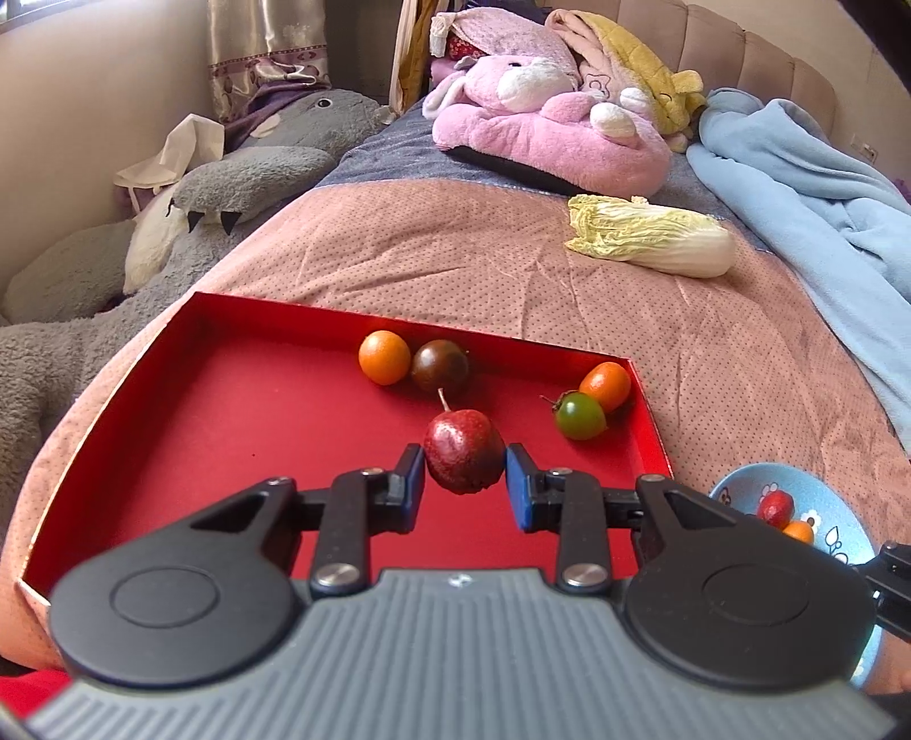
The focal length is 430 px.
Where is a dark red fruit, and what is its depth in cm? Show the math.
Location: (463, 445)
Edge pixels: (461, 410), (467, 493)
Apparent span = √((467 - 461)² + (493 - 410)²) = 83 px
Actual span ≈ 2.9 cm
Depth = focal length · actual span / apparent span = 430 · 2.9 / 83 = 15.0 cm
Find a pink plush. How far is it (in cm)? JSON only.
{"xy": [520, 109], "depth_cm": 54.8}
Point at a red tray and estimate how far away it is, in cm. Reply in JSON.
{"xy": [245, 391], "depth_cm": 25.2}
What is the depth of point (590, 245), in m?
0.449
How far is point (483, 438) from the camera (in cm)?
14.3
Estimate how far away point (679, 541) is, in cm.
6.5
